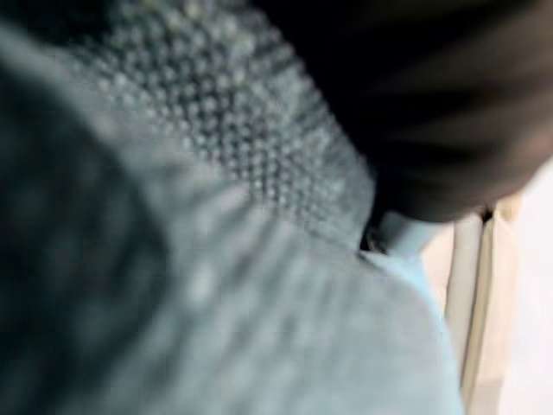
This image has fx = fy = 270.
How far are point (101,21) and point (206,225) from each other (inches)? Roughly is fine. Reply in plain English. Close to 2 inches.
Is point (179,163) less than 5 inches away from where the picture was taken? Yep
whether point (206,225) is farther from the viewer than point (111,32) Yep
